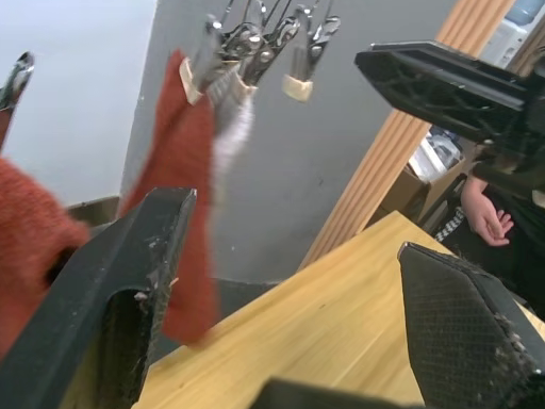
Input: Please compare the point at [469, 231] and the point at [296, 359] and say which is nearer to the camera.
Output: the point at [296, 359]
Input: I want to know how far the point at [467, 221] is from the camera. Measure in centimeters.
Output: approximately 101.5 cm
Input: Depth-wise, the point at [495, 87] or the point at [199, 402]: which comes first?
Output: the point at [495, 87]
Input: Estimate how far the point at [495, 87] lies from the point at [276, 297] in the physical scene. Measure in centimeters.
Output: approximately 27.9 cm
Input: Which sits closer to the camera, the point at [212, 402] or the point at [276, 297], in this frame?
Output: the point at [212, 402]
